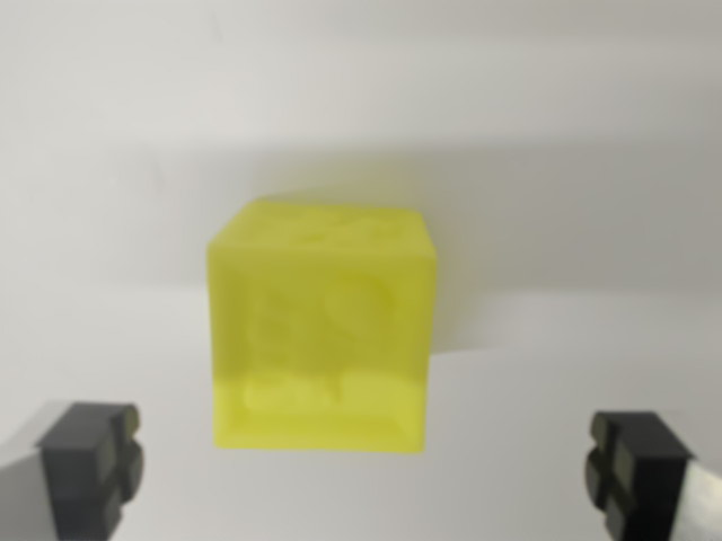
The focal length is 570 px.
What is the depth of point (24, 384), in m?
0.199
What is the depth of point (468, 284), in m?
0.189
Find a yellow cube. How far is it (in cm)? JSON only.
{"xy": [322, 287], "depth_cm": 13.9}
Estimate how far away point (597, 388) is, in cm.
20.0
